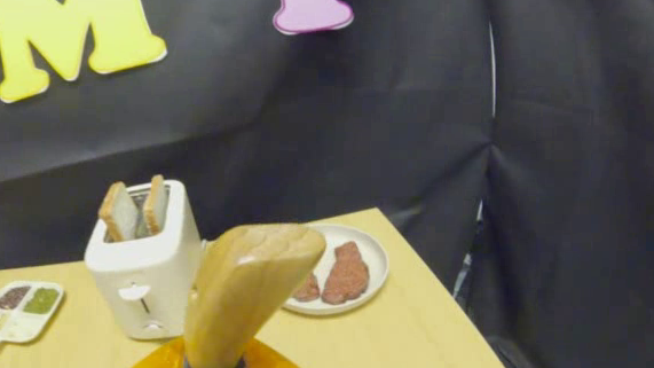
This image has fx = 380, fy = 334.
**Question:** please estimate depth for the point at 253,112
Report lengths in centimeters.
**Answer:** 73.8

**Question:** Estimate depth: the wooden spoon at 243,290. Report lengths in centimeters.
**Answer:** 9.0

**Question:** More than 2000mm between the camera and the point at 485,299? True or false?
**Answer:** false

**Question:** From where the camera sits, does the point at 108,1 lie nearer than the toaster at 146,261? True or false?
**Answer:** false

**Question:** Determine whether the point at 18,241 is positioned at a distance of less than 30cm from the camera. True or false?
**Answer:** false

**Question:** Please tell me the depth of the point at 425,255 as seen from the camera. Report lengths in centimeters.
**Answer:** 108.6

